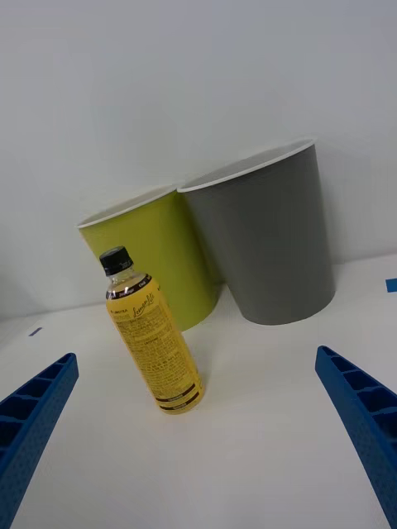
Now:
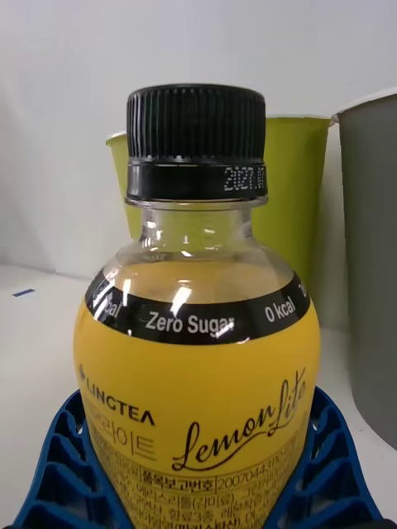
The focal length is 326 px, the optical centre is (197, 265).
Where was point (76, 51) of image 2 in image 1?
[20, 162]
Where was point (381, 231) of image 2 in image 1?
[207, 235]
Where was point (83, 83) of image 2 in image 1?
[31, 180]
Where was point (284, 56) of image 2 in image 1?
[151, 145]
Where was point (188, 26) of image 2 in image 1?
[92, 138]
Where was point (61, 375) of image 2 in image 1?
[91, 359]
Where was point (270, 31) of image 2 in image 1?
[139, 134]
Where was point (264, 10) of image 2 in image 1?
[131, 125]
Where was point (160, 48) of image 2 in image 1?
[78, 152]
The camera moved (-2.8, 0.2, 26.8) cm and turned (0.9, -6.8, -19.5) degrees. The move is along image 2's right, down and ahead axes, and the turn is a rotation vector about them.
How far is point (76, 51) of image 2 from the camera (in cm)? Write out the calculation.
Same point in image 1: (20, 162)
Lens distortion: small
With the camera's turn undone = (20, 162) rotated by (-0.9, 6.8, 19.5) degrees = (108, 128)
Disparity in y = 128 - 51 = 77 px
Pixels from centre = 128 - 265 = -137 px
Depth = (focal length × move down - pixels from centre × move ahead) / disparity = (326 × 0.2 - (-137) × 26.8) / 77 = (65.2 - (-3671.6)) / 77 = 3736.8 / 77 = 48.5 cm
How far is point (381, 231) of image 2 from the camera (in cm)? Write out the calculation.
Same point in image 1: (207, 235)
Lens distortion: small
With the camera's turn undone = (207, 235) rotated by (-0.9, 6.8, 19.5) degrees = (254, 251)
Disparity in x = 254 - 381 = -127 px
Pixels from centre = 254 - 197 = 57 px
Depth = (focal length × move right - pixels from centre × move ahead) / disparity = (326 × (-2.8) - 57 × 26.8) / (-127) = (-912.8 - 1527.6) / (-127) = -2440.4 / (-127) = 19.2 cm
